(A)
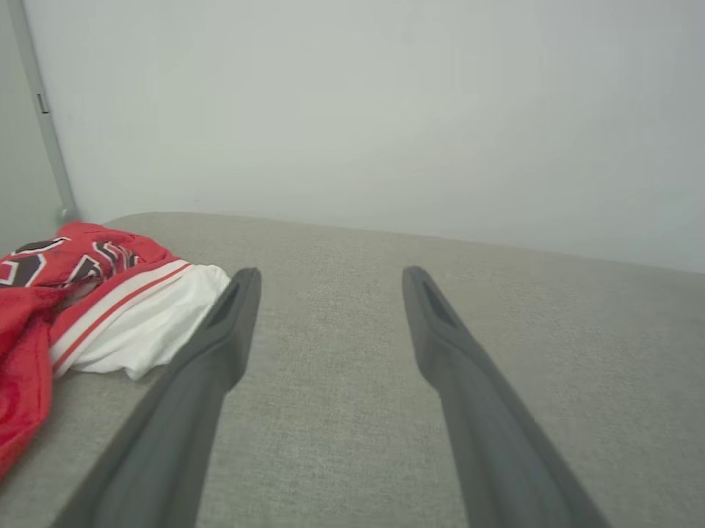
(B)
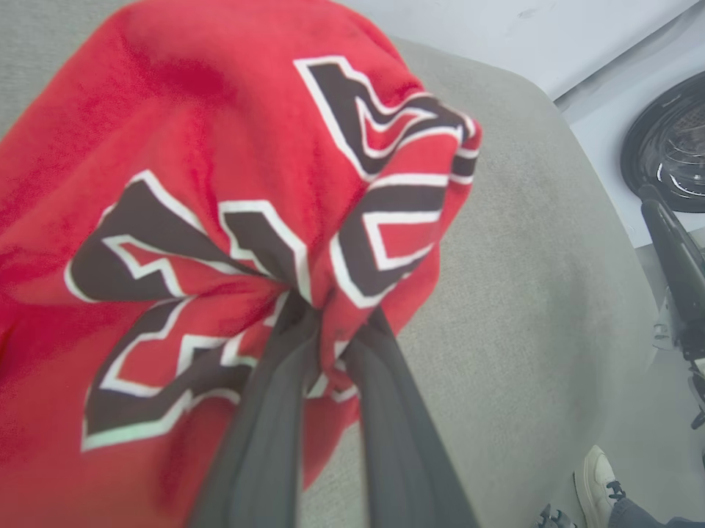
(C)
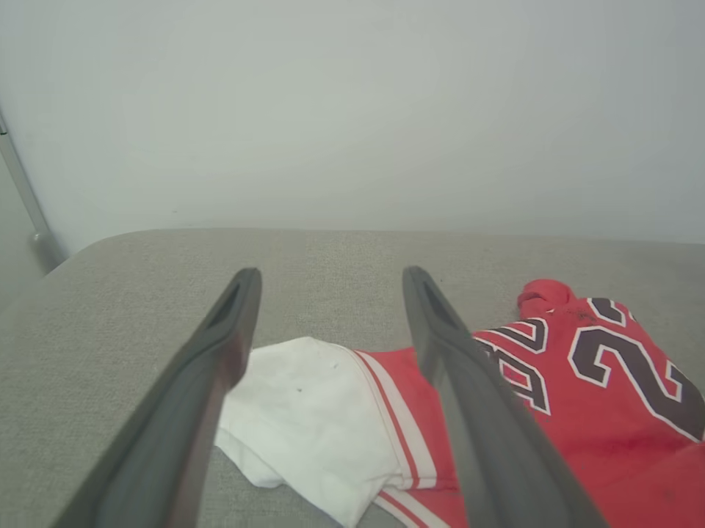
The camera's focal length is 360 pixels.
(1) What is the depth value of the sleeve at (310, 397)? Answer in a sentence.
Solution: From the viewpoint of this photo, the sleeve at (310, 397) is 218 millimetres away.
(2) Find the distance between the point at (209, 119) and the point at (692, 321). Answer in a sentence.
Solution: distance from the point at (209, 119) to the point at (692, 321) is roughly 686 millimetres
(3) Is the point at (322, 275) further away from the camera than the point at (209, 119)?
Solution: nope
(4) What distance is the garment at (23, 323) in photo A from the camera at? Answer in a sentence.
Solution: The garment at (23, 323) in photo A lies at roughly 219 millimetres from the camera.
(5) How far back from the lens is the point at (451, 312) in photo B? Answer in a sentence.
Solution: The distance between the lens and the point at (451, 312) in photo B is 283 millimetres.
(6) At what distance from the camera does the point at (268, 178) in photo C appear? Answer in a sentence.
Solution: Measured from the camera, the point at (268, 178) in photo C is 643 millimetres away.
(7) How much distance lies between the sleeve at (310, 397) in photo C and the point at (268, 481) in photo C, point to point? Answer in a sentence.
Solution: The real-world distance between the sleeve at (310, 397) in photo C and the point at (268, 481) in photo C is approximately 51 millimetres.
